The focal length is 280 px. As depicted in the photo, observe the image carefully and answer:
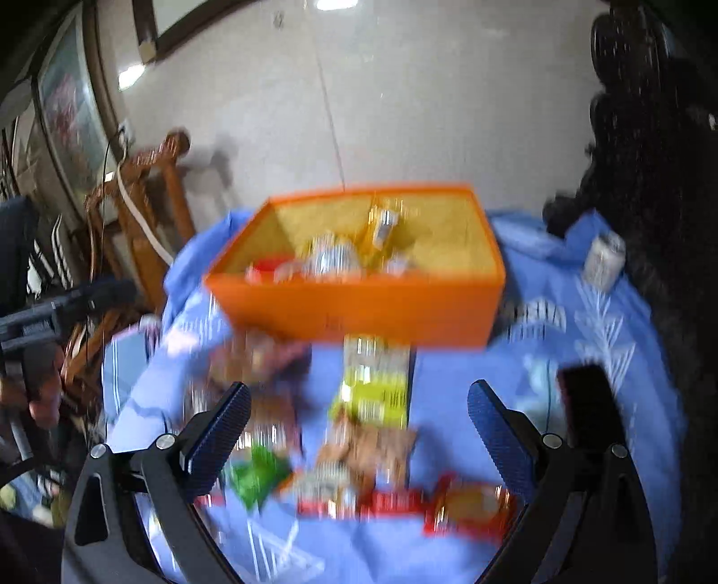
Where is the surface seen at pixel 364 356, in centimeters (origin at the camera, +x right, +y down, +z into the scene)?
(0.4, 5.6, 29.9)

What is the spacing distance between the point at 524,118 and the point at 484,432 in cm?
48.5

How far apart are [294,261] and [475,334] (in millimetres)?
262

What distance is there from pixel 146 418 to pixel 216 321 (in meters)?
0.202

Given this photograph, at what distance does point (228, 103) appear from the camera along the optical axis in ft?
1.375

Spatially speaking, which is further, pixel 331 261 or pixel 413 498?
pixel 331 261

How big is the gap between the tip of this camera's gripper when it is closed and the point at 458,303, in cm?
15.9

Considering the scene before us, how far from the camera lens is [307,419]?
0.281 m

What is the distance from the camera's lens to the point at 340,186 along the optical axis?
20.64 inches

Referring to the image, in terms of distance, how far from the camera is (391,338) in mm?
310

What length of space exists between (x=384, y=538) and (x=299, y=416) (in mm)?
161

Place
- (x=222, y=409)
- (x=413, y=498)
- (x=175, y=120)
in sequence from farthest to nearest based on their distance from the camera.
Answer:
(x=175, y=120)
(x=413, y=498)
(x=222, y=409)

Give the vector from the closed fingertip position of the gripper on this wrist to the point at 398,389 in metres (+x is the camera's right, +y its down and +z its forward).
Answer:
(0.038, 0.050, 0.147)

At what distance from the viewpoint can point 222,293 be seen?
30.1cm

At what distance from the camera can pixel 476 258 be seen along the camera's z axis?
0.343 m

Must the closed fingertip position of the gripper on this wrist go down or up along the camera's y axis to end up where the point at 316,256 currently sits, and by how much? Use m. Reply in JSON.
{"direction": "up", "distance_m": 0.104}

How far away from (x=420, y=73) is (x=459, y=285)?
1.205 ft

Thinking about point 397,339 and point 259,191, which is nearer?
point 397,339

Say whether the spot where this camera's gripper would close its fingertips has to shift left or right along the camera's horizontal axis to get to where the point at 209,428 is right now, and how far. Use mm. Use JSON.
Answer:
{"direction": "left", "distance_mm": 48}

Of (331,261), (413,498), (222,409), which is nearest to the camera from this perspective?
(222,409)

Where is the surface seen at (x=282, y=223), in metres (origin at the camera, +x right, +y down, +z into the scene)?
(-0.140, -0.148, 0.468)

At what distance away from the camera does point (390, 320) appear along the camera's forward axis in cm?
28.7

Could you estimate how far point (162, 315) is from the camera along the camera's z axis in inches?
28.35

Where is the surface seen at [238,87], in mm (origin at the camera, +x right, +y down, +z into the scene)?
(-249, -443, 388)

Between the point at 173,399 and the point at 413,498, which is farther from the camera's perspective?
the point at 173,399

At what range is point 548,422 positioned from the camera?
22.2 cm

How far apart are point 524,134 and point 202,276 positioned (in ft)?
2.276
